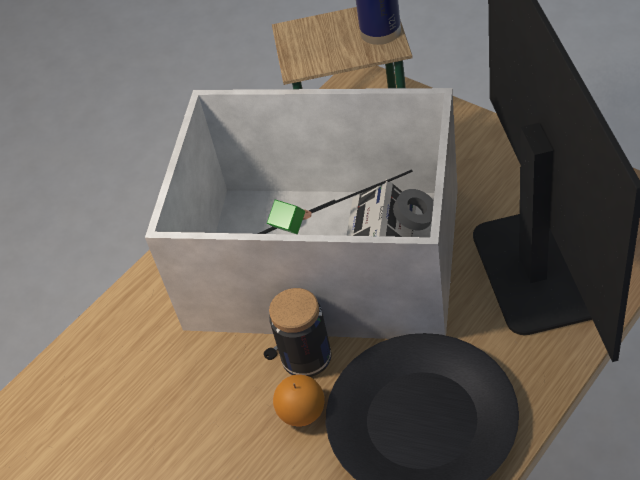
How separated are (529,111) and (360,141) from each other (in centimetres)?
30.7

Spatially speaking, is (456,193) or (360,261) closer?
(360,261)

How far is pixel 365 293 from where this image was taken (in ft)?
4.680

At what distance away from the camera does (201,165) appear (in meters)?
1.602

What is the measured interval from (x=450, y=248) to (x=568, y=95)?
1.313 ft

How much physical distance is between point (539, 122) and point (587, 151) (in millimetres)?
188

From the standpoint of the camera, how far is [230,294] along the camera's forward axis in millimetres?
1475

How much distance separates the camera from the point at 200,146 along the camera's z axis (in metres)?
1.595

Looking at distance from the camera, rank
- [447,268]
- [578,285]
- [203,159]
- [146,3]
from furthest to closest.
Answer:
1. [146,3]
2. [203,159]
3. [447,268]
4. [578,285]

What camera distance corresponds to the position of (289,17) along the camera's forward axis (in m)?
3.274

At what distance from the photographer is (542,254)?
1475mm

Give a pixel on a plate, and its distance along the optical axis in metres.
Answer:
(422, 411), 1.413 metres

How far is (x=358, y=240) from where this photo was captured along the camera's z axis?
1.345 meters

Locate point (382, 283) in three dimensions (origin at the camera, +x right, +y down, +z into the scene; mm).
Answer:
(86, 60, 1403)

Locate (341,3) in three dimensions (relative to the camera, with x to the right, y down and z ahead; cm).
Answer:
(6.9, -75.9, 328.4)

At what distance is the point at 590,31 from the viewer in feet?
9.944

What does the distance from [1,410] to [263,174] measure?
1.817 ft

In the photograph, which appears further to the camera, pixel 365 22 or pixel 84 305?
pixel 84 305

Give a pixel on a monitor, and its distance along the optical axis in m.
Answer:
(557,188), 1.347 m
